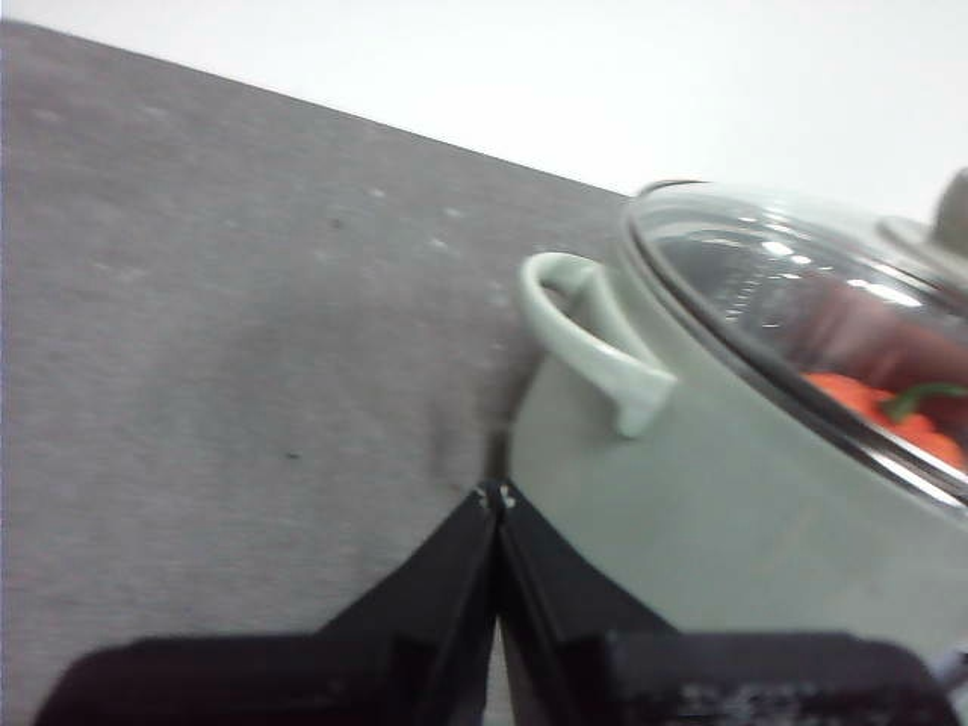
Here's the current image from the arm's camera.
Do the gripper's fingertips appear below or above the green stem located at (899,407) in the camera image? Below.
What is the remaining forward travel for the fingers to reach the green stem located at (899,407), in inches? Approx. 6 in.
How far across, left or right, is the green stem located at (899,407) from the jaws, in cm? Right 16 cm.
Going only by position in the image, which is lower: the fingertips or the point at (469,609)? The point at (469,609).
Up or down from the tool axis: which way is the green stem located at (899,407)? Down.
